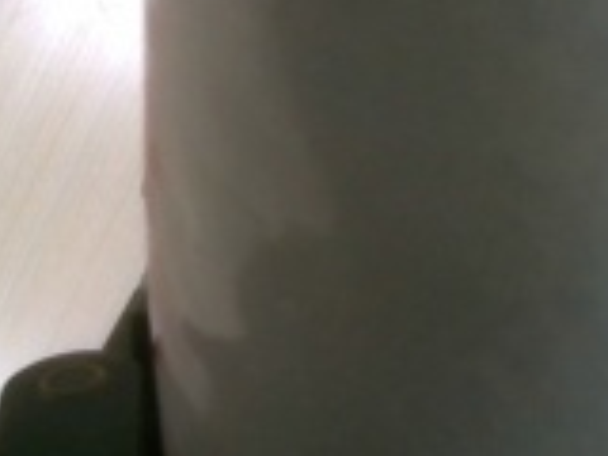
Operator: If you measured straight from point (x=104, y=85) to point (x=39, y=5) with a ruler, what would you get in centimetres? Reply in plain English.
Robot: The segment joining point (x=104, y=85) and point (x=39, y=5) has a length of 6.1 centimetres.
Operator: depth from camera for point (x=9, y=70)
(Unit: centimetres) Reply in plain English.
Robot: From the look of it, point (x=9, y=70) is 30.9 centimetres from the camera.
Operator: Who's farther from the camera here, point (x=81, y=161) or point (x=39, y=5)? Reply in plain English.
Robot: Of point (x=81, y=161) and point (x=39, y=5), the one farther from the camera is point (x=81, y=161).
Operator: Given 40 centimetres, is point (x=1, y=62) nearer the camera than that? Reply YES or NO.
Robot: YES
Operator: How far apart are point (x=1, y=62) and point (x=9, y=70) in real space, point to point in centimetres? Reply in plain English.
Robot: The straight-line distance between point (x=1, y=62) and point (x=9, y=70) is 0.8 centimetres.
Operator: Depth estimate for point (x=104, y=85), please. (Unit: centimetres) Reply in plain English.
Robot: The depth at point (x=104, y=85) is 36.4 centimetres.
